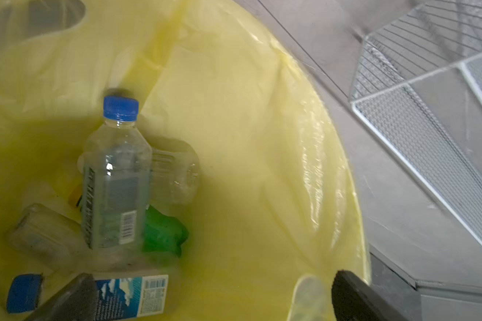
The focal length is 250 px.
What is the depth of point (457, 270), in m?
0.663
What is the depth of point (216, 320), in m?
0.232
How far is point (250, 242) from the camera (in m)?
0.251
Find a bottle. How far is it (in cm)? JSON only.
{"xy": [117, 155], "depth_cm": 23.3}
